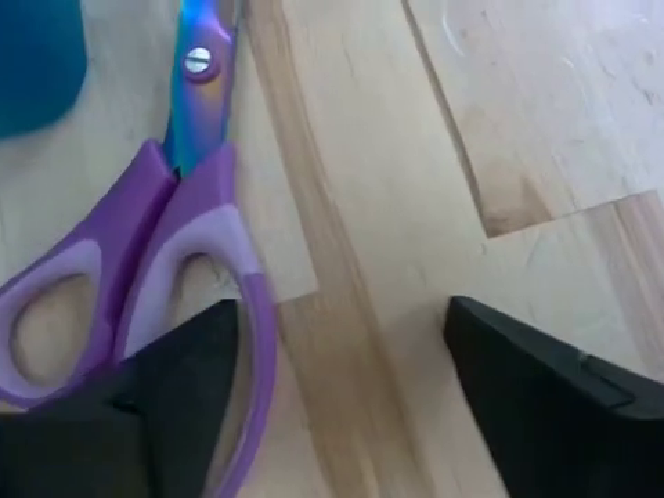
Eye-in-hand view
what's the forward distance to the purple scissors at pixel (163, 219) from the fingertips along the approach axis 0.4 inches.
Gripper needs to face the purple scissors at pixel (163, 219). What's the shift across and up/down? 1.8 inches left, 0.9 inches up.
